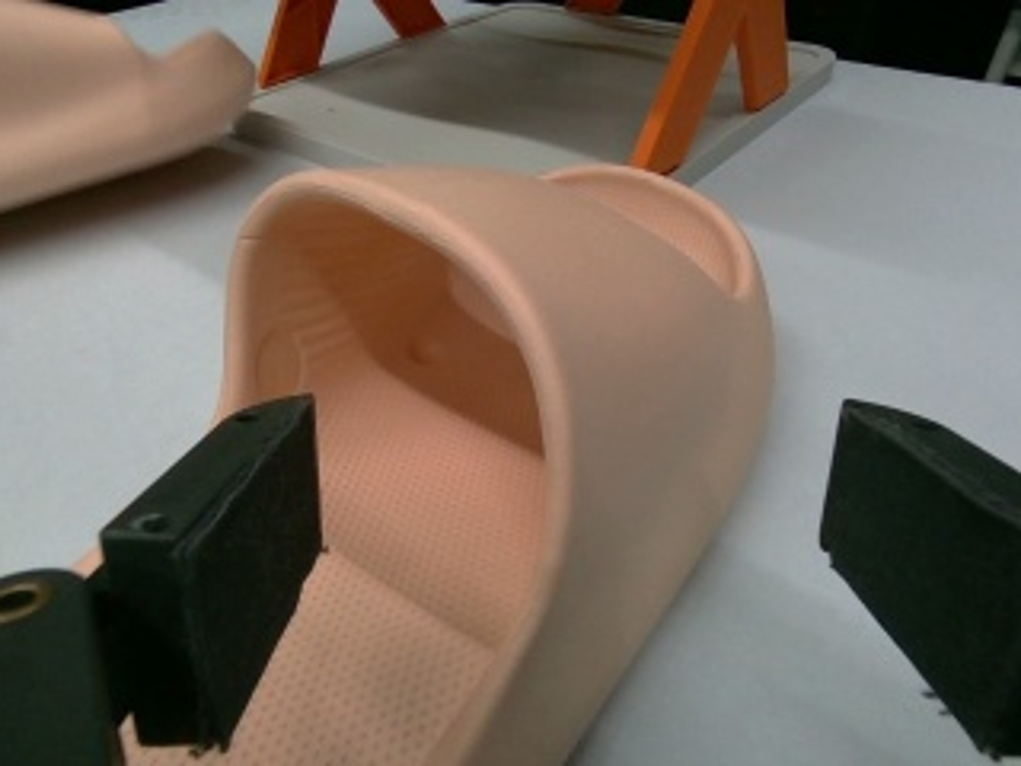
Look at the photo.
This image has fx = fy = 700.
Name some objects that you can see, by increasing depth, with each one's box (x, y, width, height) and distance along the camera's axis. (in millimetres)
- pink slide sandal: [217, 166, 555, 600]; 137 mm
- orange rack: [258, 0, 530, 172]; 254 mm
- gray plastic tray: [239, 6, 597, 176]; 373 mm

